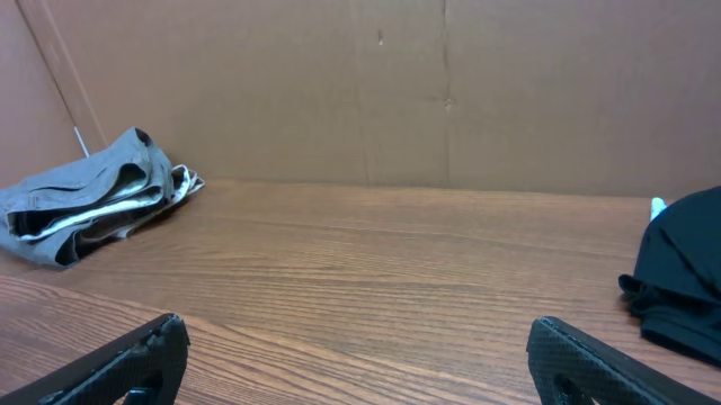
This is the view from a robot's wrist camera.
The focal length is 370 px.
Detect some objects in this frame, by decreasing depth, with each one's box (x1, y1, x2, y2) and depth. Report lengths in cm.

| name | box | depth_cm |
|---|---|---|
| gray cloth | [0, 128, 175, 267] | 52.8 |
| black cloth | [620, 187, 721, 367] | 32.2 |

